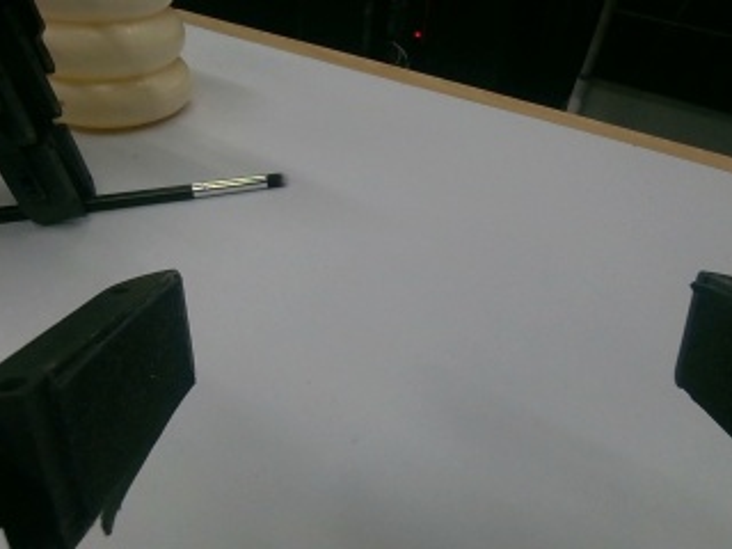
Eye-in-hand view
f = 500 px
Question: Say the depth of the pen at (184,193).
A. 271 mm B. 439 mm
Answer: A

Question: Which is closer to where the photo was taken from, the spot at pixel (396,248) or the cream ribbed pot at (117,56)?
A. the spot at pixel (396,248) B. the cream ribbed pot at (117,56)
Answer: A

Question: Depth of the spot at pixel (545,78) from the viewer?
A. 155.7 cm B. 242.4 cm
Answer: A

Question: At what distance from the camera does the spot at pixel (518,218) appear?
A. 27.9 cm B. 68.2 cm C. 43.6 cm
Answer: A

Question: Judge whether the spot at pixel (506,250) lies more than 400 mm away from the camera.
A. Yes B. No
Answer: B

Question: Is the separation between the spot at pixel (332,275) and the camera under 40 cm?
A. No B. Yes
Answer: B

